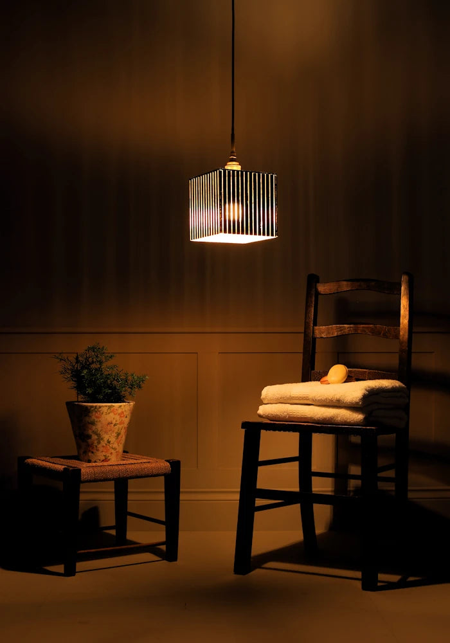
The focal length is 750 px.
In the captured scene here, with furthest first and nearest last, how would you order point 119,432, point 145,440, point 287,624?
point 145,440 > point 119,432 > point 287,624

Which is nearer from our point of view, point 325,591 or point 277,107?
point 325,591

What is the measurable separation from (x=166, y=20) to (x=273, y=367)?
1.54 metres

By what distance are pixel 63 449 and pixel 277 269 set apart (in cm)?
117

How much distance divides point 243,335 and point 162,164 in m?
0.80

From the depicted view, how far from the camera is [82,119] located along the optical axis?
3.14 metres

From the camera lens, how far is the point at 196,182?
8.33ft

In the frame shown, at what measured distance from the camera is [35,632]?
6.45 feet

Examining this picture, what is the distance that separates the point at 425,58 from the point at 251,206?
1377 millimetres

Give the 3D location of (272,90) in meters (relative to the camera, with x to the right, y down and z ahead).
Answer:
(0.21, -0.99, 3.19)

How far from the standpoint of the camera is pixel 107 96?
124 inches

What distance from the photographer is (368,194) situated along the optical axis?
3203 mm

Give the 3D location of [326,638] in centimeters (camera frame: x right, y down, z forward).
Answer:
(26, 82, 192)

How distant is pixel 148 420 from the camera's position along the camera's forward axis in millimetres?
3121

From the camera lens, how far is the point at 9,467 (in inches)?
120

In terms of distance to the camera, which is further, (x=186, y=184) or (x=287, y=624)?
(x=186, y=184)

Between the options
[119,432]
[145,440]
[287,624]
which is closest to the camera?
[287,624]

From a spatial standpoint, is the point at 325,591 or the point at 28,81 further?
the point at 28,81

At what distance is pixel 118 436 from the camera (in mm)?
2580

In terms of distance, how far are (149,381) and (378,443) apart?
1.00 metres

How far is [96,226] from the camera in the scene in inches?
123

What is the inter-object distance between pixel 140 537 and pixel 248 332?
938mm

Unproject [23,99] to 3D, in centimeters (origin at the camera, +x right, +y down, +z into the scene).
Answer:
(-85, -93, 313)
